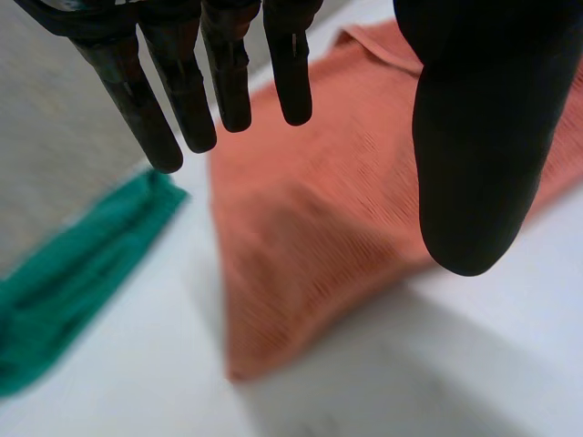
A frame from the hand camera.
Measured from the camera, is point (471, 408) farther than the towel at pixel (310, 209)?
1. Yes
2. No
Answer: 2.
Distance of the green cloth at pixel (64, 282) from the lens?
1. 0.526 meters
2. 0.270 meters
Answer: 2.
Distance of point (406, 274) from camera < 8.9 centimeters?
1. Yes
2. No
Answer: 2.
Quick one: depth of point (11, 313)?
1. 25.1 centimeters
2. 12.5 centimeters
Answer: 1.
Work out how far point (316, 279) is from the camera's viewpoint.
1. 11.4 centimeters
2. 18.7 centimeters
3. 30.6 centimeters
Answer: 2.
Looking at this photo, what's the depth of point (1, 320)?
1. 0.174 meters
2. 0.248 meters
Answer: 2.
